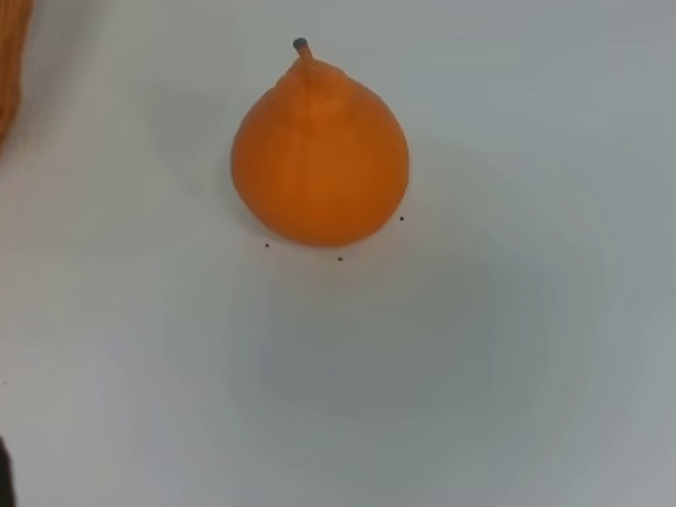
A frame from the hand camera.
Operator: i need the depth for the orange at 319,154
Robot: 18.2 inches
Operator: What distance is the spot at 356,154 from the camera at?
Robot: 18.4 inches
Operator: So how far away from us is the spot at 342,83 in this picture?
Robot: 18.5 inches
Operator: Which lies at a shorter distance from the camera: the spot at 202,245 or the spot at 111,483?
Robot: the spot at 111,483
